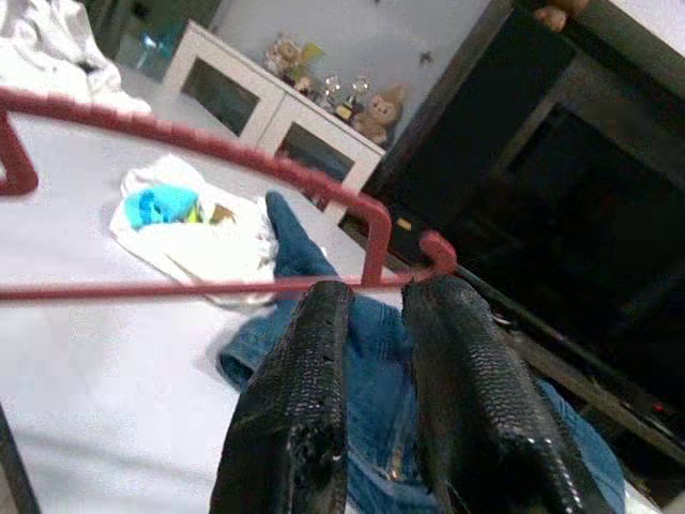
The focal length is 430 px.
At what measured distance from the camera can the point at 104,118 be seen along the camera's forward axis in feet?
0.356

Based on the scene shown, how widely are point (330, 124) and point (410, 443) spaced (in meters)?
1.225

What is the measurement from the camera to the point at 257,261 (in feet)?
1.533

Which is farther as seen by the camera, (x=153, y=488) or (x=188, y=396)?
(x=188, y=396)

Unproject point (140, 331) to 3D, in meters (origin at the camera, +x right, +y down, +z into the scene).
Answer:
(-0.149, 0.061, 0.322)

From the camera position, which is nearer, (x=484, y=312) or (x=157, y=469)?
(x=484, y=312)

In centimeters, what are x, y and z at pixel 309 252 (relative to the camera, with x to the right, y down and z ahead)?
(-3.5, 0.3, 49.0)

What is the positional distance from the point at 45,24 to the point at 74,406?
63.6 cm

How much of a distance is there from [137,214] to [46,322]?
0.562 feet

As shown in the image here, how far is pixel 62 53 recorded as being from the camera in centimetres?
65.9

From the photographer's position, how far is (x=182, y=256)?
410mm

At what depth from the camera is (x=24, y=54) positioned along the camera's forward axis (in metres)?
0.618

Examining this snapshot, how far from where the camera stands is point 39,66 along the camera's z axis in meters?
0.624

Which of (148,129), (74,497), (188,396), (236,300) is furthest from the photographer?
(236,300)

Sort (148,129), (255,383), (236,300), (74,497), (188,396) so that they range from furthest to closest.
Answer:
(236,300) → (188,396) → (74,497) → (148,129) → (255,383)

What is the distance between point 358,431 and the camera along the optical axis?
13.82 inches

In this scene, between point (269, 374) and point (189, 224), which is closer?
point (269, 374)

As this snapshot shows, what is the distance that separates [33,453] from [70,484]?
2.4cm

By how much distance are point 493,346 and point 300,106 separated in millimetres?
1453

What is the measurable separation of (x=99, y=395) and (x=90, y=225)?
20.4 centimetres

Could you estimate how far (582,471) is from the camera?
0.056 meters

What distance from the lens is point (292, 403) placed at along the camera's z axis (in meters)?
0.061

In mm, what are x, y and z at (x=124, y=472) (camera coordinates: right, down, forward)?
(-113, 117, 225)
